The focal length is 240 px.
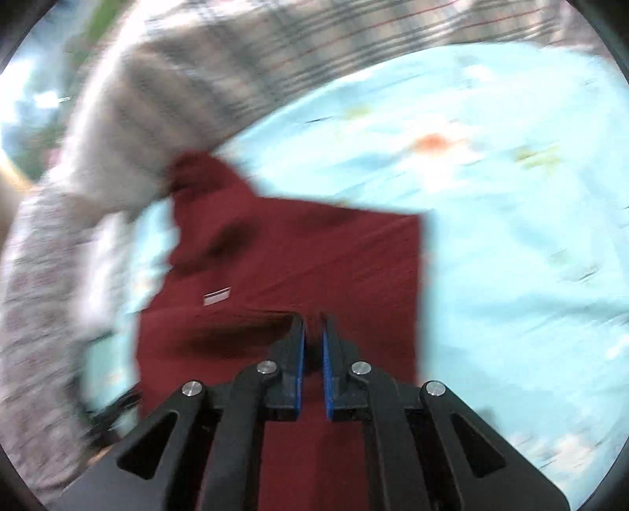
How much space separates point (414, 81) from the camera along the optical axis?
221mm

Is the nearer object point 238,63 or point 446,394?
point 446,394

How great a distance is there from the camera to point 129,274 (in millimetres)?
473

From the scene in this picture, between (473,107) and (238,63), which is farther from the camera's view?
(238,63)

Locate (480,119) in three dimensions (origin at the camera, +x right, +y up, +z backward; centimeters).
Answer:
(16.6, 13.9, -16.6)

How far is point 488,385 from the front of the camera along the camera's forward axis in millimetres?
102

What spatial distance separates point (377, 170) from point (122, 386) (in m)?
0.554

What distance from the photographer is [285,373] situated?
7.6 cm

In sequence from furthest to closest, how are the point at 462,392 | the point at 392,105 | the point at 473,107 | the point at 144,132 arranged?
the point at 144,132 → the point at 392,105 → the point at 473,107 → the point at 462,392

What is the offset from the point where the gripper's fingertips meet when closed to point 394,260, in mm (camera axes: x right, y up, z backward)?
(61, 37, -46)

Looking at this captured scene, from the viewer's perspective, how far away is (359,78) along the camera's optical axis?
0.838 feet

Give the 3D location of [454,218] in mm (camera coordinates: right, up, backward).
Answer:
(110, 33, -163)

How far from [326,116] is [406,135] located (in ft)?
0.403

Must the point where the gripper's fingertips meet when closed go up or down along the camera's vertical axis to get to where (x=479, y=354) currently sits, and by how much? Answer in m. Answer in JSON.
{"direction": "down", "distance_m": 0.022}

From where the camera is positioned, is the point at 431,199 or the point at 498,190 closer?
the point at 498,190

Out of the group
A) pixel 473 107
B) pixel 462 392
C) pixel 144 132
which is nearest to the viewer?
pixel 462 392

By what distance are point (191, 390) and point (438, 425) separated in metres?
0.075

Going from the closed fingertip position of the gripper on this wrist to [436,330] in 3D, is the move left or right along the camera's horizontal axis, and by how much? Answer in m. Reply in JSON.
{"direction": "right", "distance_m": 0.081}

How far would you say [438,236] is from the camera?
6.58 inches

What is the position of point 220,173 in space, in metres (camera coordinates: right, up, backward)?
(-0.145, 0.137, -0.347)

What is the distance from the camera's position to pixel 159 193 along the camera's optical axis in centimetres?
48.0

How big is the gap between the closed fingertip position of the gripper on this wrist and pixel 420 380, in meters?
0.079

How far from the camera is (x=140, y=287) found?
0.422 metres

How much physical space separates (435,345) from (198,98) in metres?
0.444

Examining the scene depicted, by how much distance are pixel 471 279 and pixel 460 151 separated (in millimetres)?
118

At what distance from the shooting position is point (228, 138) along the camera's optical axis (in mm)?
369

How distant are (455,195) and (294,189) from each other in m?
0.175
